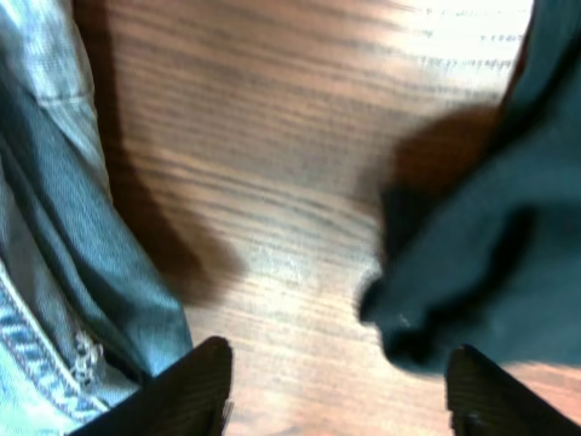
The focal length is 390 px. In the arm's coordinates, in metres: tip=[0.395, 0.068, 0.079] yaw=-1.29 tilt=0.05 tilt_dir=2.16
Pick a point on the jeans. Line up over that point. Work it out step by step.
Jeans: at (70, 327)
Going straight down, the gripper lands at: (349, 208)
Offset right in the picture ~ -0.094 m
Offset up in the picture ~ -0.023 m
Picture right, in the arm's axes = (cos(yaw), sin(yaw)) = (cos(-1.29), sin(-1.29)) = (0.277, -0.961)
Picture up, in the arm's axes = (-sin(yaw), cos(yaw)) = (0.961, 0.277)
Move = offset right * picture right + offset up * picture up = -0.094 * (0.277, -0.961) + (-0.023) * (0.961, 0.277) = (-0.048, 0.084) m
Goal = tip + move = (0.395, 0.068) + (-0.048, 0.084) = (0.347, 0.152) m
Distance to move = sqrt((-0.048)**2 + 0.084**2) = 0.097 m
Already lined up (within 0.02 m)? 0.097 >= 0.02, so no
